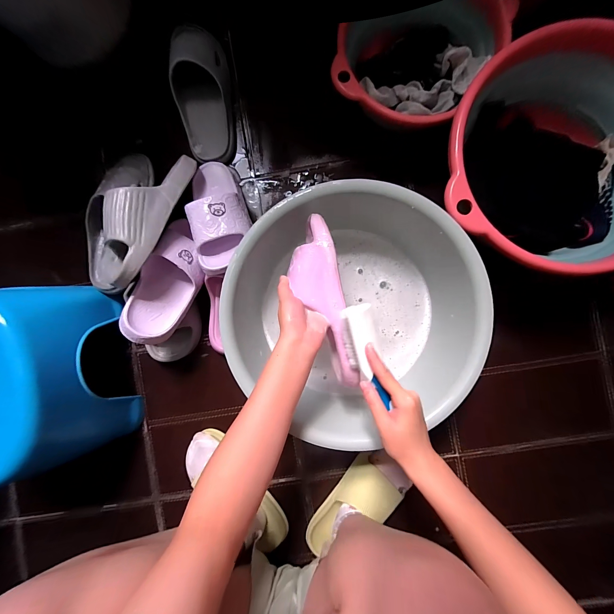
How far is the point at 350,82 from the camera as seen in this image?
1.447 feet

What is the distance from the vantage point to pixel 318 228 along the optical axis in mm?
378

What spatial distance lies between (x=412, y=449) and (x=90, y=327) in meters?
0.542

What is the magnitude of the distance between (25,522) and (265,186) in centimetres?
87.3

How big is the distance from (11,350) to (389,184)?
579 millimetres

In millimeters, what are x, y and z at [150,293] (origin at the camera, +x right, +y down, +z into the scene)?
(-265, -22, 460)

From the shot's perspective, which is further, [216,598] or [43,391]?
[43,391]

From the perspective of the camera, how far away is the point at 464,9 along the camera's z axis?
46.7cm

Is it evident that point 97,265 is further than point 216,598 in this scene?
Yes

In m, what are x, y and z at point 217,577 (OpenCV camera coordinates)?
(-0.078, 0.238, 0.239)

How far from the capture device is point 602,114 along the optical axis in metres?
0.454

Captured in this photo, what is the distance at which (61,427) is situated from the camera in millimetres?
415

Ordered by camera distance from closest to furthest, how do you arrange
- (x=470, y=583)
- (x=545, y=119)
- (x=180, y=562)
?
1. (x=470, y=583)
2. (x=180, y=562)
3. (x=545, y=119)

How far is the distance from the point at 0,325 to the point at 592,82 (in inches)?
38.10

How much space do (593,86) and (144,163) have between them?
31.06 inches

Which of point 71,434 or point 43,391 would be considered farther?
point 71,434

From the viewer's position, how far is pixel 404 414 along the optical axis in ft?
1.019

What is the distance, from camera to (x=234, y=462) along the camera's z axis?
29.4cm

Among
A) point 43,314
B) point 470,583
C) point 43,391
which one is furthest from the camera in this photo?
point 43,314

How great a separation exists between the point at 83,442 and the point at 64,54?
0.732m

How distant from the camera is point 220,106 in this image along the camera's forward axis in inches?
20.59

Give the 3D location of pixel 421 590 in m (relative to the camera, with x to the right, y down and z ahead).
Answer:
(0.079, 0.197, 0.189)

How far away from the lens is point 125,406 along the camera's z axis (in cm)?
51.9
